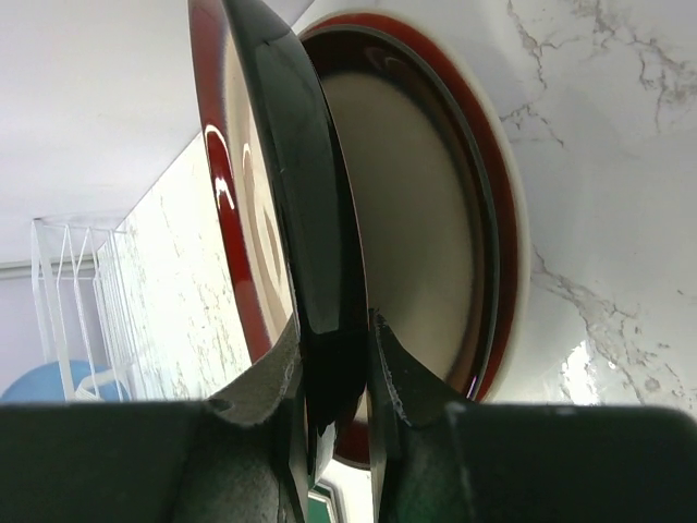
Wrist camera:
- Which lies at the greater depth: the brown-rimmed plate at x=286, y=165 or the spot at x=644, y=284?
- The spot at x=644, y=284.
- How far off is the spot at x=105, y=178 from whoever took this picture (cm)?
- Roughly 46.8 centimetres.
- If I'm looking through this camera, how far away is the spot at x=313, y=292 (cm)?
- Roughly 10.8 centimetres.
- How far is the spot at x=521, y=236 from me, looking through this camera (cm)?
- Roughly 13.8 centimetres.
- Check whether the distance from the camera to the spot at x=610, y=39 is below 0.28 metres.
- Yes.
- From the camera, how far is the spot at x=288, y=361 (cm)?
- Roughly 9.9 centimetres.
